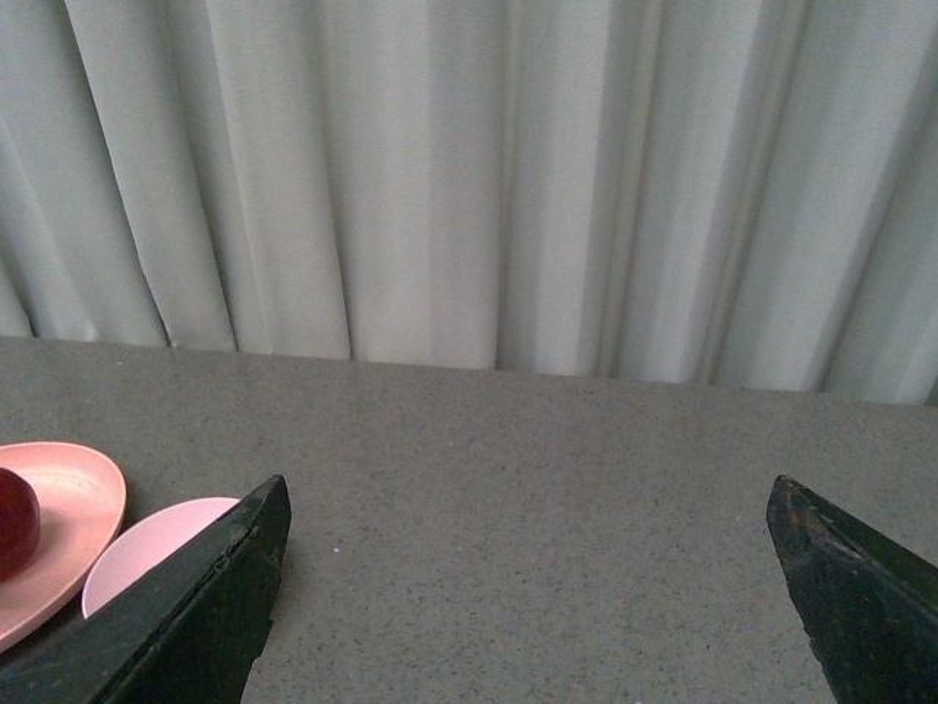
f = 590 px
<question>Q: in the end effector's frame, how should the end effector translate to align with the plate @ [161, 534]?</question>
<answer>I'd say 0.231 m left and 0.249 m down.</answer>
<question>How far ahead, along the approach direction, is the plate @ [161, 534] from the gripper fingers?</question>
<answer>Still 0.222 m.</answer>
